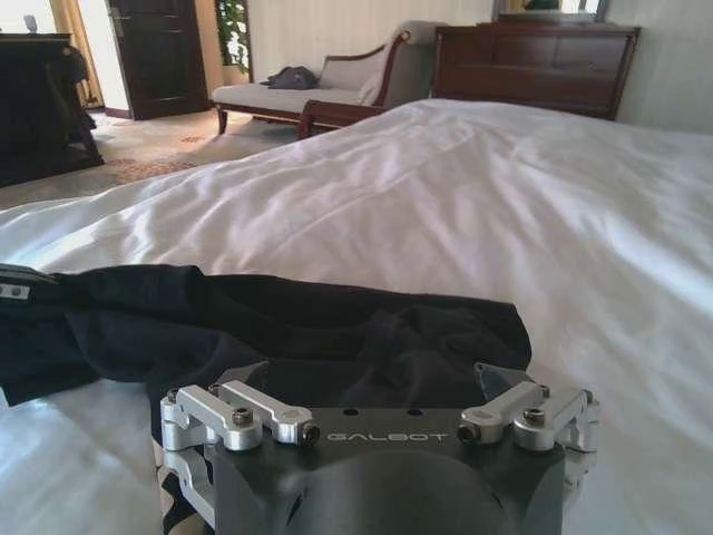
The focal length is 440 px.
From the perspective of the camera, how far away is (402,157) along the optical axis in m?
0.855

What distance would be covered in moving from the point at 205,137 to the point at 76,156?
1.138 meters

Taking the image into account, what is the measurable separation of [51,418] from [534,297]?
42.6 cm

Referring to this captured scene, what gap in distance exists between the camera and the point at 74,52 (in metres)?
2.786

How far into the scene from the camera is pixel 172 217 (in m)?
0.594

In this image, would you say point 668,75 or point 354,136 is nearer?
point 354,136

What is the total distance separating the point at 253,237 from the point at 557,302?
0.355 meters

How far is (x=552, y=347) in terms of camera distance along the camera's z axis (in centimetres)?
38.1

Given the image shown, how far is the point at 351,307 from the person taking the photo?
0.360 metres

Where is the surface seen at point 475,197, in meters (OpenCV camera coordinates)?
(0.193, -0.113, 0.681)

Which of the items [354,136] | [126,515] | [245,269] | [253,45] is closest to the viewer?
[126,515]

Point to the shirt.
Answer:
[280,323]

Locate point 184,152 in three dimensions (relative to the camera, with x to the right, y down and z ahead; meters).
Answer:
(-1.282, -0.909, 3.344)

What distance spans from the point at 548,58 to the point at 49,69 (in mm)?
3076

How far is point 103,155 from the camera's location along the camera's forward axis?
3227mm

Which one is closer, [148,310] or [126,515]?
[126,515]

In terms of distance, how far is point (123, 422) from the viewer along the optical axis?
299mm

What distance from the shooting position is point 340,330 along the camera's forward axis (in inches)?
13.71
